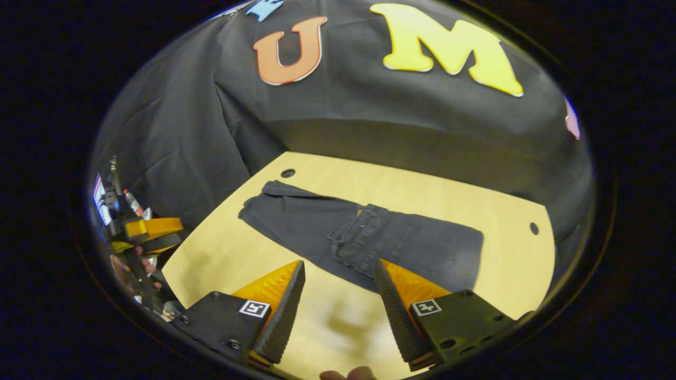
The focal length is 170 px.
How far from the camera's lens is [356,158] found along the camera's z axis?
0.580 m

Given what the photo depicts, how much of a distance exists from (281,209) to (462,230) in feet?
1.435

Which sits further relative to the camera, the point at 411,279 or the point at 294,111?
the point at 294,111

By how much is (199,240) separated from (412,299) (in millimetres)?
561

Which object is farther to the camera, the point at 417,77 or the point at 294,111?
the point at 294,111

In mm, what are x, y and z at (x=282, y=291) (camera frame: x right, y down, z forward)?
(-38, 73, 92)

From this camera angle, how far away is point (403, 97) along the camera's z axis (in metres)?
0.324

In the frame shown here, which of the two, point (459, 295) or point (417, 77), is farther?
point (417, 77)

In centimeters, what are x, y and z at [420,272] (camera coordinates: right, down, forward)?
(13.8, 15.1, 23.9)

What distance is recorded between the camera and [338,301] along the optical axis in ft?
0.806

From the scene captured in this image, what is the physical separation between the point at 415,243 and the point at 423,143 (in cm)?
29.9

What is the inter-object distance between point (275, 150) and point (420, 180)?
617mm

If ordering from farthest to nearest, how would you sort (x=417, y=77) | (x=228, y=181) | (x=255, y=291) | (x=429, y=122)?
(x=228, y=181)
(x=429, y=122)
(x=417, y=77)
(x=255, y=291)

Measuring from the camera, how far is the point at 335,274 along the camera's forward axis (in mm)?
285

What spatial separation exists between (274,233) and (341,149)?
1.235 feet

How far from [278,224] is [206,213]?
0.767m

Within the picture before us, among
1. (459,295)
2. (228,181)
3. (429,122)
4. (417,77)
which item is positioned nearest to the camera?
(459,295)

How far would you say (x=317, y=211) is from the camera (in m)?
0.402

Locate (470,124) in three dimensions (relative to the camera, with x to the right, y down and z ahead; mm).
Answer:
(311, -189, 280)

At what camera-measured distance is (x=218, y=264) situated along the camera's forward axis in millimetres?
310

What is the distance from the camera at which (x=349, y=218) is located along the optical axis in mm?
364

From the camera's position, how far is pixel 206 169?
69.8 cm

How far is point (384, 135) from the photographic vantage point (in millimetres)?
439
